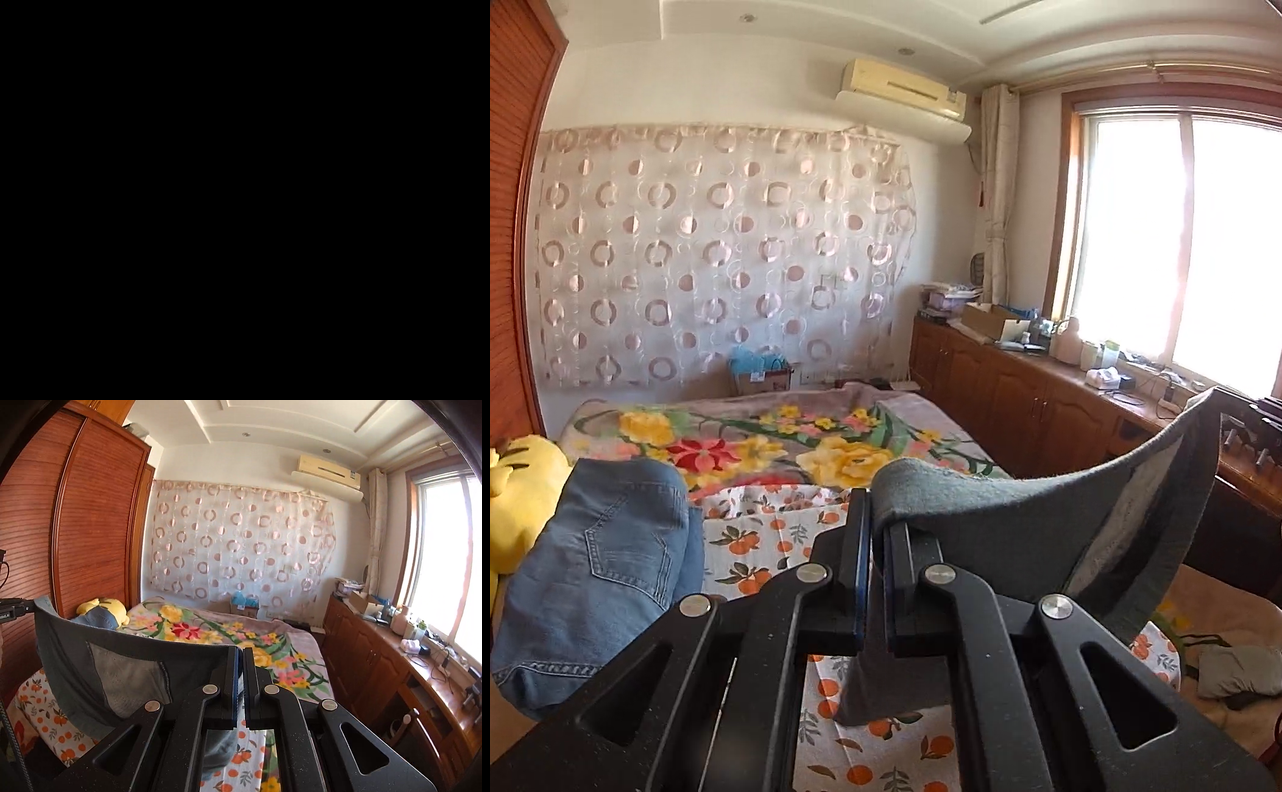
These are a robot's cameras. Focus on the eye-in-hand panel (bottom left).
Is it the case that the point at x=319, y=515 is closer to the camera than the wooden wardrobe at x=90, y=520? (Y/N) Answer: N
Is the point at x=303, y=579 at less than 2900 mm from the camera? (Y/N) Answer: Y
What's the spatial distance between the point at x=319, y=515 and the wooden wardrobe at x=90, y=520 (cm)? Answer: 193.7
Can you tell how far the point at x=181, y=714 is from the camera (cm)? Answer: 6.0
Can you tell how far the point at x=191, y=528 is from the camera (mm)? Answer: 1854
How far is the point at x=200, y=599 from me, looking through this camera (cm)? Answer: 207.9
